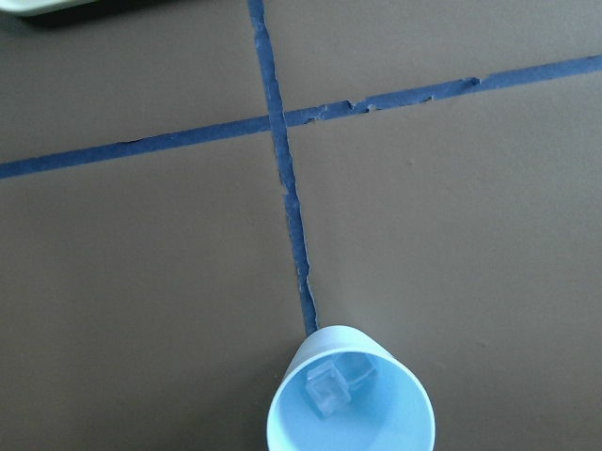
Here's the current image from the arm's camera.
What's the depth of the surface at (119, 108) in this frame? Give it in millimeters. 281 millimeters from the camera.
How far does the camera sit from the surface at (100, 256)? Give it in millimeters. It's roughly 284 millimeters from the lens.
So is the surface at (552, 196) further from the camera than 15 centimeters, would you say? Yes.
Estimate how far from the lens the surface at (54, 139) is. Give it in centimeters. Somewhere near 28.2 centimeters.
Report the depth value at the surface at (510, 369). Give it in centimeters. I'd say 28.0 centimeters.
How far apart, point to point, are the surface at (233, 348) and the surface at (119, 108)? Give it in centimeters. 17.2 centimeters or so.
